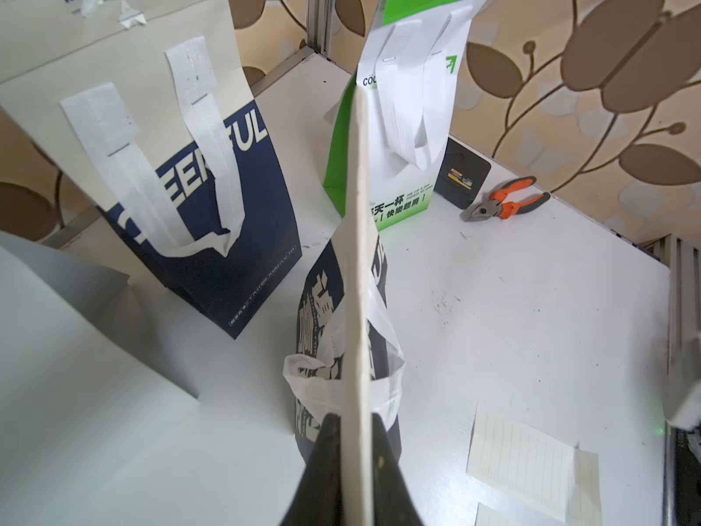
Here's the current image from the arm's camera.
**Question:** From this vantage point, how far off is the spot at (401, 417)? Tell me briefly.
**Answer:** Approximately 30.9 cm.

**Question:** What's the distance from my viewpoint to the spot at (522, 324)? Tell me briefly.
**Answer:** Looks like 37.8 cm.

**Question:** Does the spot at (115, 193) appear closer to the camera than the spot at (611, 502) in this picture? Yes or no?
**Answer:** yes

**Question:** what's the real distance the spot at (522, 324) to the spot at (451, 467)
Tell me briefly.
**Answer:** ~18.8 cm

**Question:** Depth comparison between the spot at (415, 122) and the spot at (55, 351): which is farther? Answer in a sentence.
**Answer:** The spot at (415, 122) lies farther out.

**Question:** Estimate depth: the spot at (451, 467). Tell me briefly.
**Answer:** About 29.7 cm from the camera.

